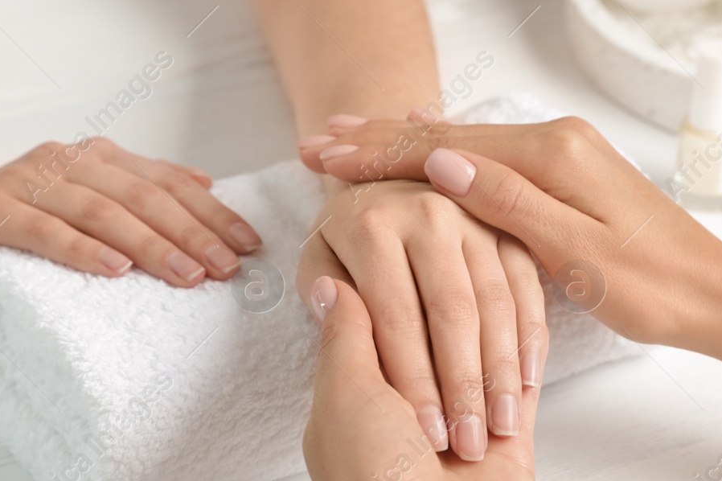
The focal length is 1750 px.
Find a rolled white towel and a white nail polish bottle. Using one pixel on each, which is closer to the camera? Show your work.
Rolled white towel: pixel (172, 362), depth ≈ 79.5 cm
White nail polish bottle: pixel (710, 133), depth ≈ 95.1 cm
Compare the depths: 79.5 < 95.1
Closer to the camera: rolled white towel
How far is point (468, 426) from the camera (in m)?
0.782
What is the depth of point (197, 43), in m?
1.098
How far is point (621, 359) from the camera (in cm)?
87.5
